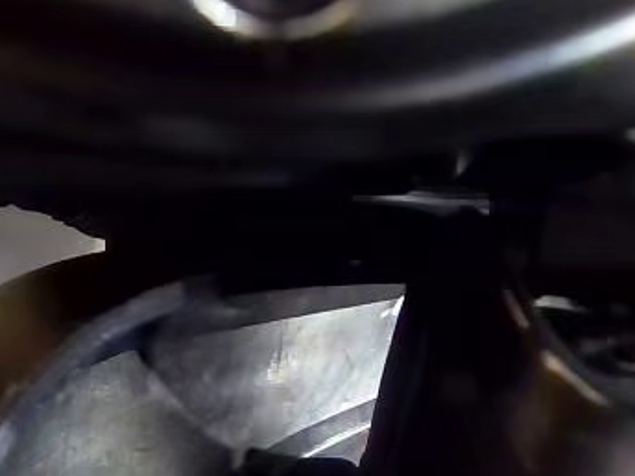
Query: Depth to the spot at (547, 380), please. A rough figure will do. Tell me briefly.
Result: 2 inches.
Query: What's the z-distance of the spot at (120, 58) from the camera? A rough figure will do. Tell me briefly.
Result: I'd say 2 inches.
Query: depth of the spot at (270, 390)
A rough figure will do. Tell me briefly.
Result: Estimated at 4 inches.
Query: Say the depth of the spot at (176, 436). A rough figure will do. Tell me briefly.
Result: It's 3 inches away.
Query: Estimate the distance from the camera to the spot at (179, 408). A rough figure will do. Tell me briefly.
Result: About 3 inches from the camera.
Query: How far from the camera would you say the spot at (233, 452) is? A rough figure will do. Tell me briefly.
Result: About 4 inches.
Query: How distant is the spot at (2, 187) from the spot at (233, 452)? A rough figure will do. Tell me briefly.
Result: They're about 2 inches apart.
